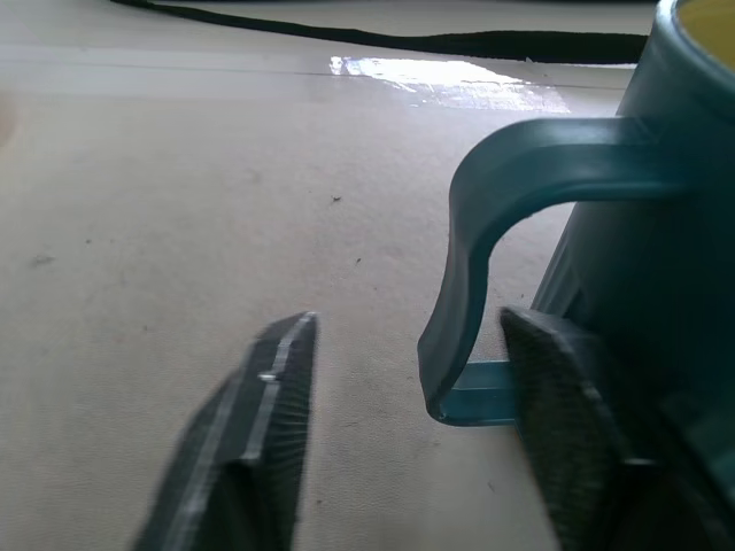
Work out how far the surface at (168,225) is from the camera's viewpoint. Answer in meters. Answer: 0.158 m, roughly.
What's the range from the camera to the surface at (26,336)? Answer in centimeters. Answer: Roughly 12.7 cm from the viewpoint.
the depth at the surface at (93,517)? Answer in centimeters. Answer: Depth: 9.7 cm.
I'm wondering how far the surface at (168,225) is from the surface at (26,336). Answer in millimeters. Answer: Approximately 54 mm.
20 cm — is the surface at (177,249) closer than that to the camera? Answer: Yep.
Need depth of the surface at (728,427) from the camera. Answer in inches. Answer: The camera is 2.6 in from the surface at (728,427).
